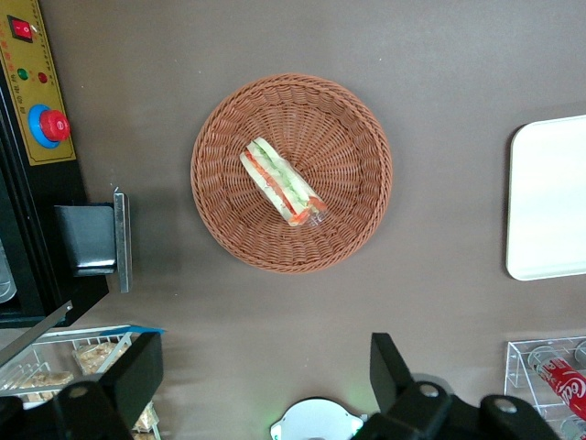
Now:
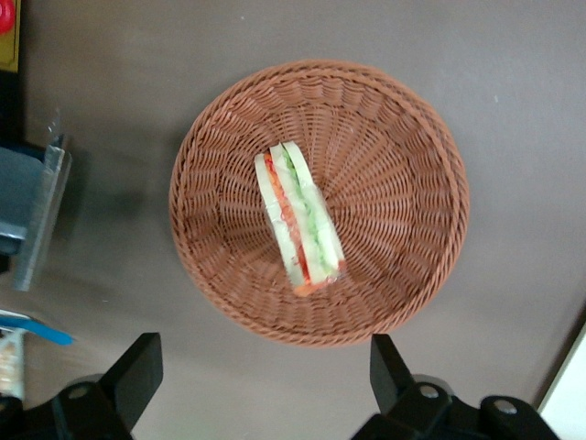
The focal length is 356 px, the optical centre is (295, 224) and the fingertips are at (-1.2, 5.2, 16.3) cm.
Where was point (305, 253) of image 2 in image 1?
[287, 199]
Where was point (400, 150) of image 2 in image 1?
[331, 116]
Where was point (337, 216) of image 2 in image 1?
[307, 175]
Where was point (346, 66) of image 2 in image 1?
[272, 78]
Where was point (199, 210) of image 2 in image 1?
[216, 204]
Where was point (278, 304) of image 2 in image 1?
[292, 250]
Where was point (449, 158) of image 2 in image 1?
[358, 109]
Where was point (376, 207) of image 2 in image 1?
[330, 159]
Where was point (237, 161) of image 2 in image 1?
[229, 163]
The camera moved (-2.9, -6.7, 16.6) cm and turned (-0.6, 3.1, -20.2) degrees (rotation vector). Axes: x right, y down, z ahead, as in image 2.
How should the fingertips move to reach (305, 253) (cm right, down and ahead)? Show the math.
In image 1: (287, 199)
Lens distortion: small
Corrected for the turn = (287, 199) rotated by (0.6, -3.1, 20.2) degrees = (278, 191)
Disparity in y = 191 - 253 = -62 px
Pixels from centre = 191 - 224 = -33 px
Depth = (focal length · move down - pixels from centre · move ahead) / disparity = (356 · (-6.7) - (-33) · 16.6) / (-62) = (-2385.2 - (-547.8)) / (-62) = -1837.4 / (-62) = 29.6 cm
Right of the camera = (x - centre x) · depth / focal length = (305 - 295) · 29.6 / 356 = 0.8 cm
Down from the camera = (y - centre y) · depth / focal length = (253 - 224) · 29.6 / 356 = 2.4 cm
Offset = (right, down, depth) - fingertips = (0.8, 2.4, 29.6) - (-1.2, 5.2, 16.3) = (2.0, -2.8, 13.3) cm
Between the fingers? no
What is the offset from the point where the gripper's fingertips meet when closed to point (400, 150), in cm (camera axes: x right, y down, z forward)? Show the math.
In image 1: (331, 116)
Lens distortion: small
Corrected for the turn = (331, 116) rotated by (0.6, -3.1, 20.2) degrees = (348, 128)
Disparity in x = 348 - 400 = -52 px
Pixels from centre = 348 - 295 = 53 px
Depth = (focal length · move right - pixels from centre · move ahead) / disparity = (356 · (-2.9) - 53 · 16.6) / (-52) = (-1032.4 - 879.8) / (-52) = -1912.2 / (-52) = 36.8 cm
Right of the camera = (x - centre x) · depth / focal length = (400 - 295) · 36.8 / 356 = 10.9 cm
Down from the camera = (y - centre y) · depth / focal length = (150 - 224) · 36.8 / 356 = -7.6 cm
Offset = (right, down, depth) - fingertips = (10.9, -7.6, 36.8) - (-1.2, 5.2, 16.3) = (12.1, -12.8, 20.5) cm
Between the fingers? no
